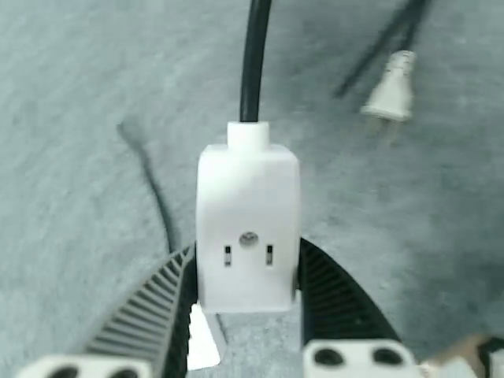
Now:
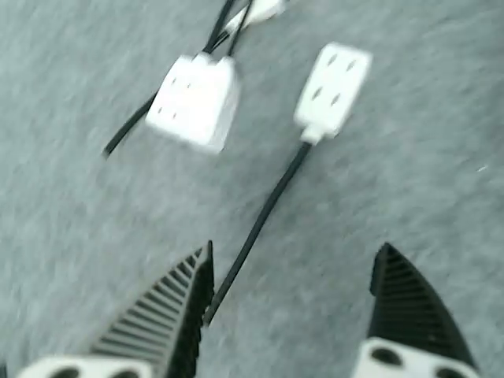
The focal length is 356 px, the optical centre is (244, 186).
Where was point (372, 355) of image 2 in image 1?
on the gripper
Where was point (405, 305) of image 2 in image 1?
on the gripper
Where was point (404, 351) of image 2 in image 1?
on the gripper
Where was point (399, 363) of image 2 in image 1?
on the gripper
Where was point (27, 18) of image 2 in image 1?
out of view
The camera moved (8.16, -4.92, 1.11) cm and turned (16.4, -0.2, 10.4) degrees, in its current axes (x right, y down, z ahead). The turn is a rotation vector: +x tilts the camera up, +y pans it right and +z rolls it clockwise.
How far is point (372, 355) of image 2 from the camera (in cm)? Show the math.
In image 1: it moves with the camera, so can't triangulate
Depth by eye ≈ 7.5 cm
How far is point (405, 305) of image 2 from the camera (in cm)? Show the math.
In image 1: it moves with the camera, so can't triangulate
Depth by eye ≈ 9.2 cm
